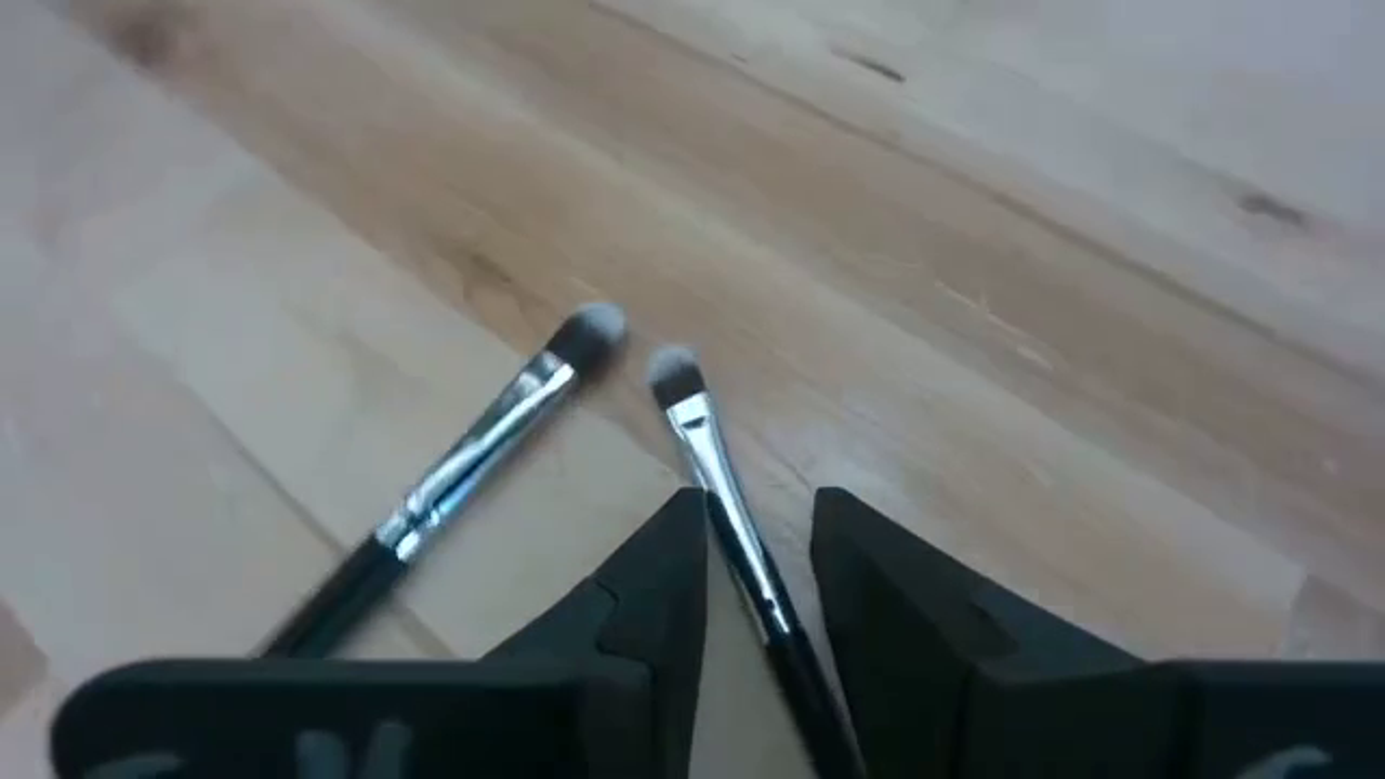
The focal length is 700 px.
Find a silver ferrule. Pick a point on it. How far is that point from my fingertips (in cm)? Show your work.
Where the fingertips would meet: pixel (763, 511), depth: about 10.9 cm
Silver ferrule: pixel (546, 381), depth: about 12.3 cm
Ahead = object depth - fingertip depth = 12.3 - 10.9 = 1.4 cm
Right of the fingertips: about -3.7 cm
Down from the fingertips: about -2.0 cm
Distance = sqrt(ahead^2 + right^2 + down^2) = sqrt(1.4^2 + (-3.7)^2 + (-2.0)^2) = 4.4 cm
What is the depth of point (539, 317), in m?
0.13
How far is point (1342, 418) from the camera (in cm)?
9.9
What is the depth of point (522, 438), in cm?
12.1
